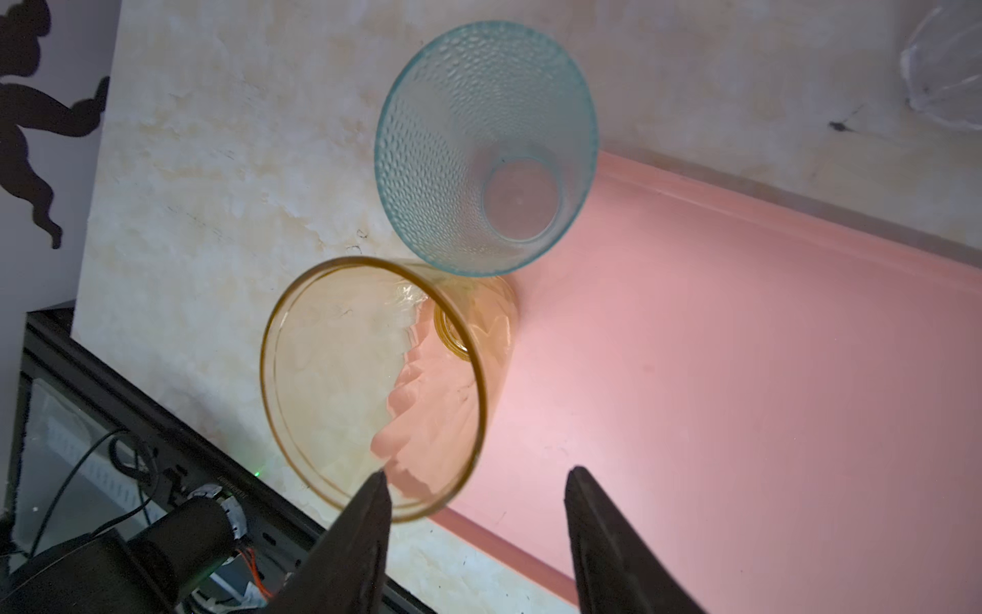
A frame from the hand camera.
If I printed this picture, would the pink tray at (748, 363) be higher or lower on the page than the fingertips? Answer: Higher
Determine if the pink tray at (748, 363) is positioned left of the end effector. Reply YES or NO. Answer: NO
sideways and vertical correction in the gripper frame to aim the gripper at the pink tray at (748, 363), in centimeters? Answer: Right: 16.3 cm; down: 4.0 cm
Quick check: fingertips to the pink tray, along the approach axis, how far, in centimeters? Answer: Approximately 10.1 cm
